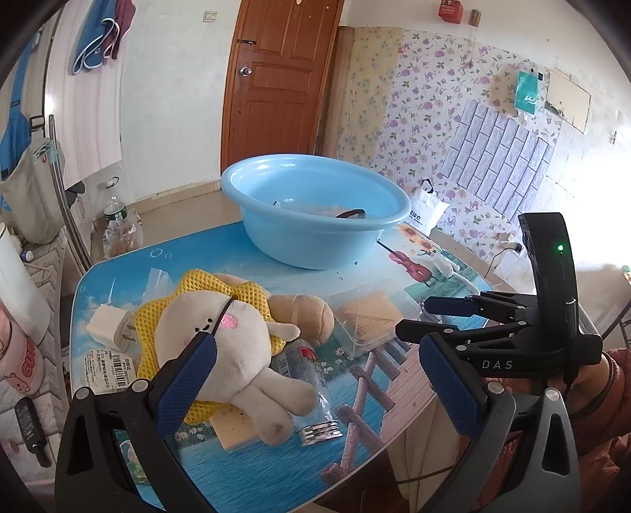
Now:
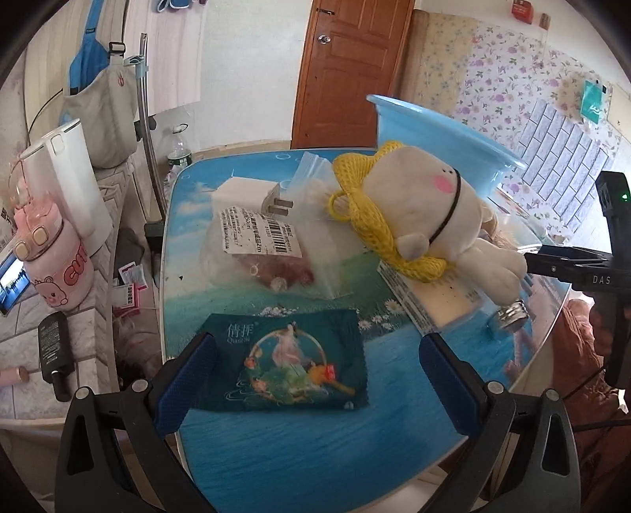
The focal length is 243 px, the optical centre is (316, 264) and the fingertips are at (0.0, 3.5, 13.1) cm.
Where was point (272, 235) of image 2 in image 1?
[116, 373]
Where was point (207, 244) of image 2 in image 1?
[81, 381]
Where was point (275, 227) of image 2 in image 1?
[117, 364]
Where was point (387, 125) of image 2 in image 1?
[247, 213]
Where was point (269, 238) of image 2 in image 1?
[114, 375]
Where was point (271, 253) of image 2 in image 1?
[115, 389]
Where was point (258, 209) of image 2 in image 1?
[112, 343]
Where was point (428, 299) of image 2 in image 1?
[216, 426]
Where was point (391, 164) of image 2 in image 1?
[164, 319]
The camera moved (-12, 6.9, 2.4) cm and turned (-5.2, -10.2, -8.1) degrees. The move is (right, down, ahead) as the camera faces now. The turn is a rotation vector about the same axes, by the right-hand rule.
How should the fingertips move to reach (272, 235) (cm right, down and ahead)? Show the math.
Same point in image 1: (116, 373)
Lens distortion: too large to triangulate
Depth ≈ 13.9 cm
Right of the camera = (x - centre x) · depth / focal length = (272 - 316) · 13.9 / 243 = -2.5 cm
Down from the camera = (y - centre y) · depth / focal length = (235 - 264) · 13.9 / 243 = -1.7 cm
From the fingertips = (right, down, depth) - fingertips = (-2.5, -1.7, 13.9) - (0.0, 3.5, 13.1) = (-2.5, -5.2, 0.8) cm
Between the fingers? no
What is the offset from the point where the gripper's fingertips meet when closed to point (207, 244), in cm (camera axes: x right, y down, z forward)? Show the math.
Same point in image 1: (81, 381)
Lens distortion: too large to triangulate
Depth ≈ 12.3 cm
Right of the camera ≈ -6.0 cm
Down from the camera ≈ -1.1 cm
From the fingertips = (right, down, depth) - fingertips = (-6.0, -1.1, 12.3) - (0.0, 3.5, 13.1) = (-6.0, -4.6, -0.8) cm
Between the fingers? no
